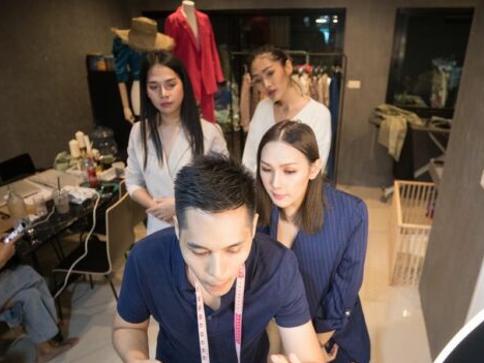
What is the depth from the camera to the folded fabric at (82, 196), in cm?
251.2
